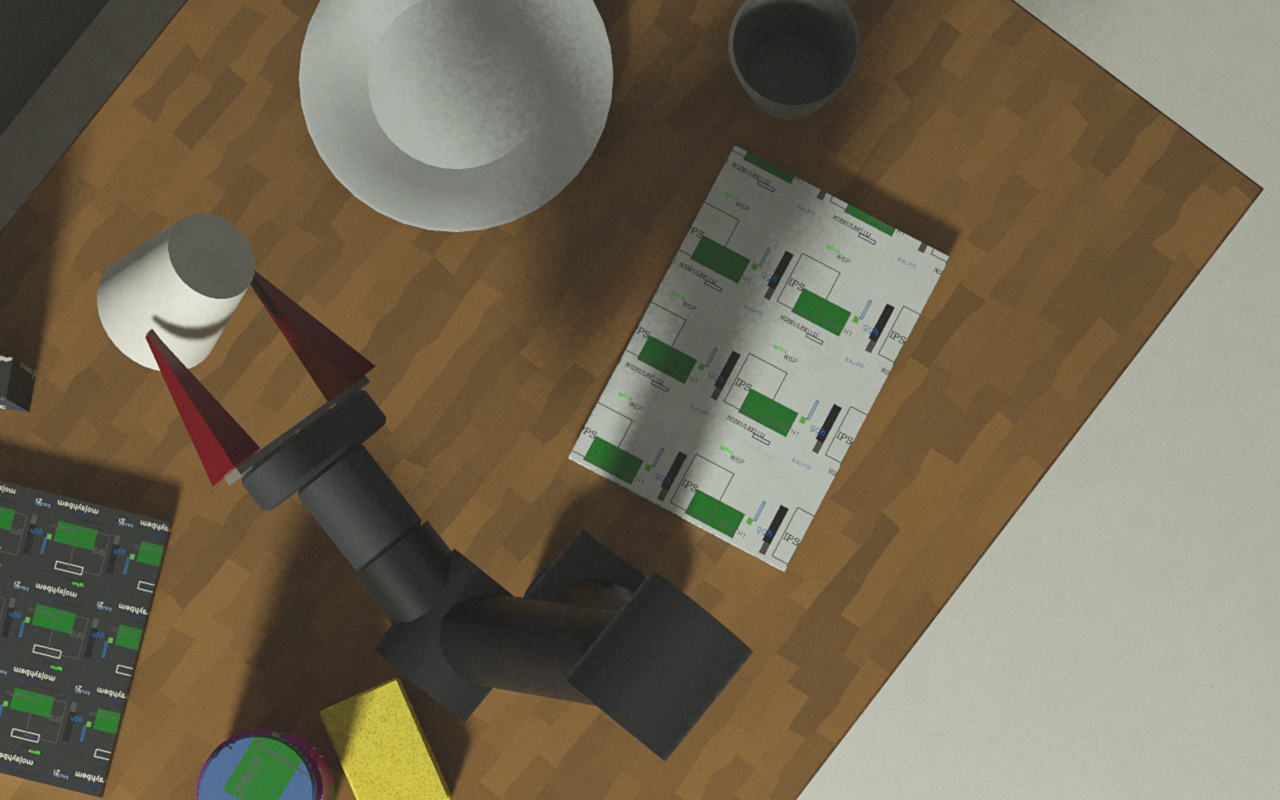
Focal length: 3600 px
Operator: What distance separates the sponge at (384, 746) from the plate at (455, 103) in m? Format: JSON
Robot: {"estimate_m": 0.44}
Operator: how far is it the cup at (793, 53) to the spot at (302, 50)
Give it in m. Format: JSON
Robot: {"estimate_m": 0.34}
Operator: Give the depth of the cup at (793, 53) relative to the camera. Give it in m. Format: JSON
Robot: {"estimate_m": 2.49}
Operator: Report the depth value at the spot at (525, 183). Give it in m. Format: JSON
Robot: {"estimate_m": 2.47}
